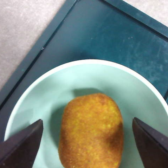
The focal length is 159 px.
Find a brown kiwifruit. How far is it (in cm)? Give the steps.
Location: (91, 131)
Opposite edges: (60, 130), (123, 130)
Span in pixels = 123 - 60 = 63 px
True span ~ 5.1 cm
Depth = focal length * true span / span in pixels = 159 * 5.1 / 63 = 12.9 cm
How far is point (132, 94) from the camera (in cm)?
13.4
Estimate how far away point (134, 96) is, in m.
0.133
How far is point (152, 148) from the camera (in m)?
0.091
